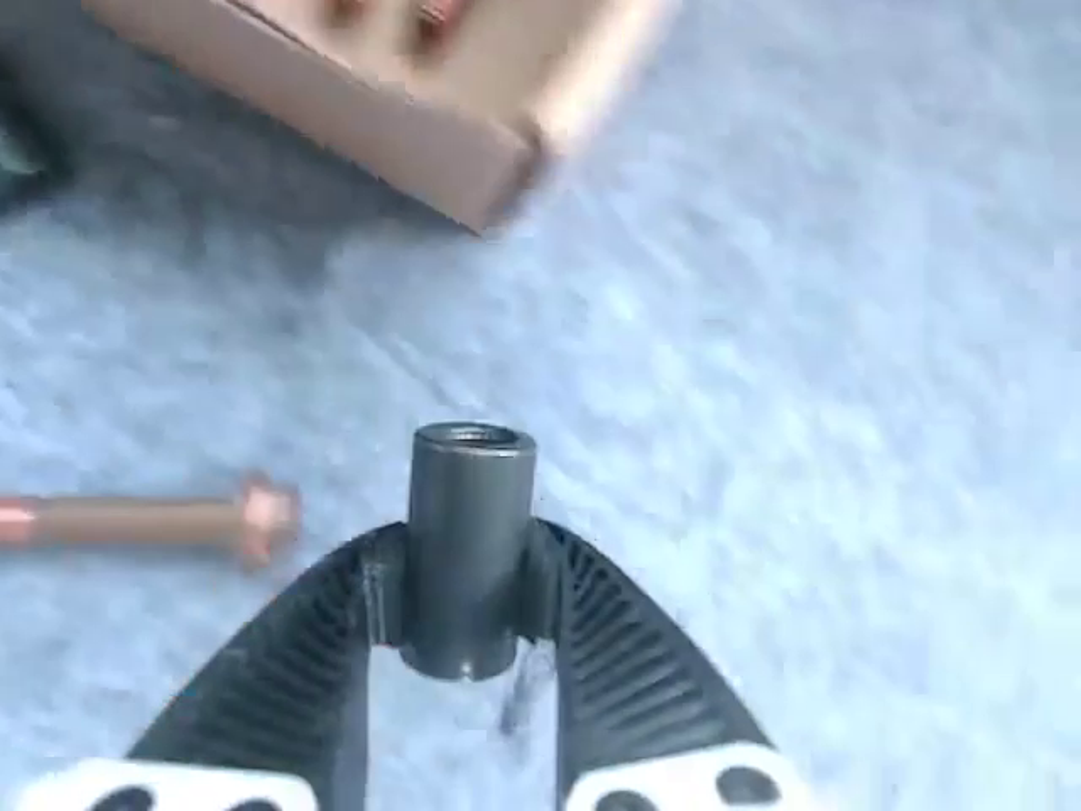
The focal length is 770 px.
* **width across the short black cylindrical metal sleeve at [470, 485]:** 0.7 inches.
* **approx. length of the short black cylindrical metal sleeve at [470, 485]:** 1.5 inches.
* **the short black cylindrical metal sleeve at [470, 485] camera range:** 4.4 inches.
* **Distance (the short black cylindrical metal sleeve at [470, 485], the copper-coloured slanted bolt at [249, 524]):** 2.5 inches.
